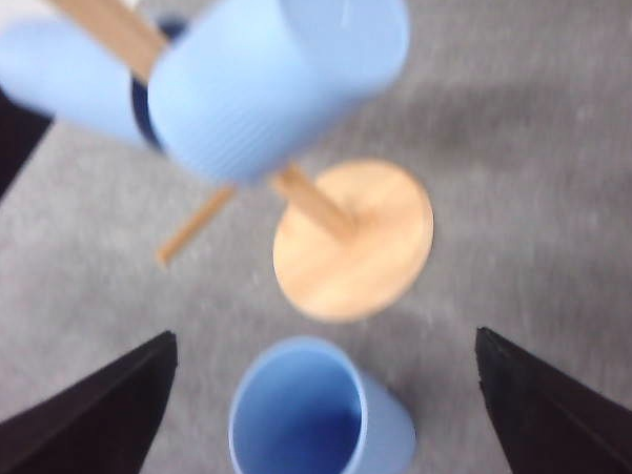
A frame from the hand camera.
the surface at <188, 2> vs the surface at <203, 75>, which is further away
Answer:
surface at <188, 2>
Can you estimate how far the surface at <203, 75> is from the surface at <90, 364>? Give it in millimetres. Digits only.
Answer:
428
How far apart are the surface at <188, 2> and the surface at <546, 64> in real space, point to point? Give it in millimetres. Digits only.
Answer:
629
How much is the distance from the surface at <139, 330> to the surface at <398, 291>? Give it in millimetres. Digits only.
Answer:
287
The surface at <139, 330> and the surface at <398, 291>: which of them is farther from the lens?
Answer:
surface at <139, 330>
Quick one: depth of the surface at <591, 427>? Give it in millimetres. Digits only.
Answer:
79
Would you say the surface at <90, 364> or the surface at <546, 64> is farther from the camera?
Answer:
surface at <90, 364>
